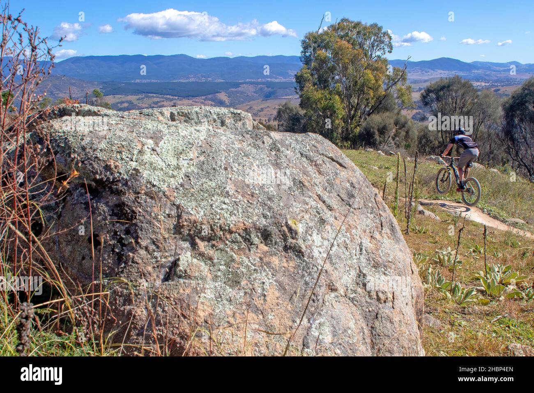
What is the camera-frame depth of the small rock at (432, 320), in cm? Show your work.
Opposite edges: (423, 318), (440, 325)
Real size across the view ≈ 19.0 cm
Size in the image = √((440 - 423)² + (325 - 318)²) = 18 px
Focal length ≈ 380 px
Distance = focal length × real size / size in the image = 380 × 19.0 / 18 = 401.1 cm
